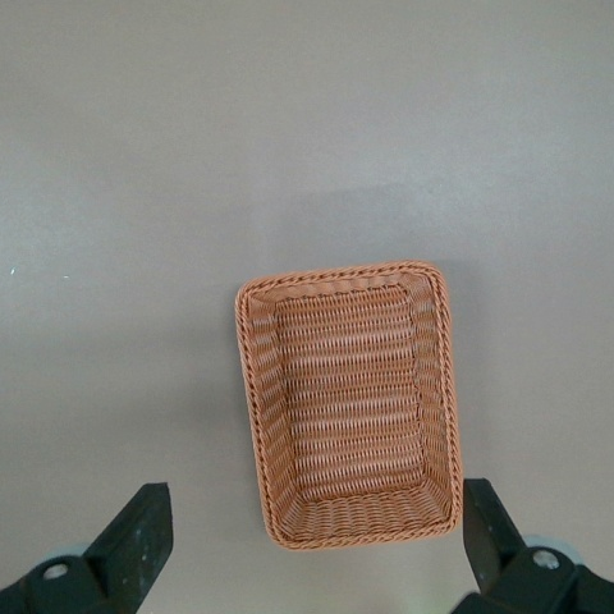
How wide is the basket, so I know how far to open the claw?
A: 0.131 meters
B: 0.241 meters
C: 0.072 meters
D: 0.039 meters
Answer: B
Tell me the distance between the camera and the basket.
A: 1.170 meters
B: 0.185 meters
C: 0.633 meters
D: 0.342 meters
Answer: C
